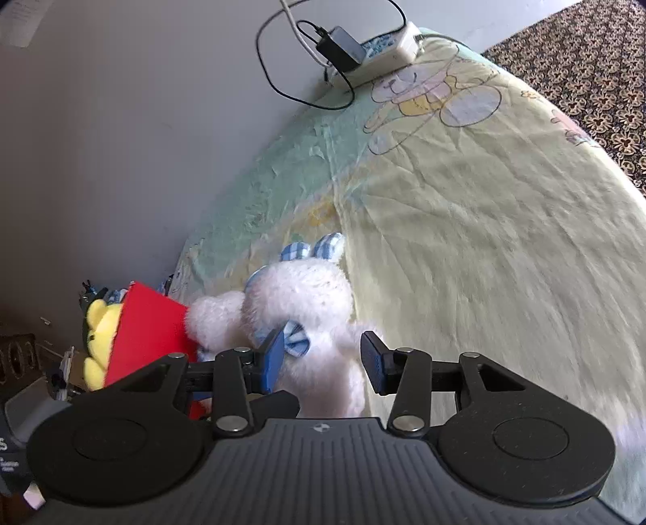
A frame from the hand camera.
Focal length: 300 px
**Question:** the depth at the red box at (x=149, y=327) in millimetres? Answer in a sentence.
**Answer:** The camera sees the red box at (x=149, y=327) at a depth of 291 millimeters.

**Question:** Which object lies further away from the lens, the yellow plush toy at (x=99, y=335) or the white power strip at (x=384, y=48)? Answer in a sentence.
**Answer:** Of the two, the yellow plush toy at (x=99, y=335) and the white power strip at (x=384, y=48), the farther is the white power strip.

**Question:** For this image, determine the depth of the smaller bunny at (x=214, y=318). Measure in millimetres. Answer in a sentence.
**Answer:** Seen from the camera, the smaller bunny at (x=214, y=318) lies at a depth of 248 millimeters.

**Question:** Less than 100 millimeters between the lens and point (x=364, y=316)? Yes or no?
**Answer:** no

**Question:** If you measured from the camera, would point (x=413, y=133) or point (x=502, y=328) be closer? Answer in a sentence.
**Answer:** Of point (x=413, y=133) and point (x=502, y=328), the one in front from the camera's view is point (x=502, y=328).

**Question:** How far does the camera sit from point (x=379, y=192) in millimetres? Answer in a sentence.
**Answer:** The distance between the lens and point (x=379, y=192) is 258 millimeters.

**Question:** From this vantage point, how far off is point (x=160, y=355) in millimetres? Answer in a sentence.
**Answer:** Seen from the camera, point (x=160, y=355) lies at a depth of 286 millimeters.

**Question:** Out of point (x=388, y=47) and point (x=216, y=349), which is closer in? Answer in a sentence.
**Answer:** Between point (x=388, y=47) and point (x=216, y=349), the lens is nearest to point (x=216, y=349).

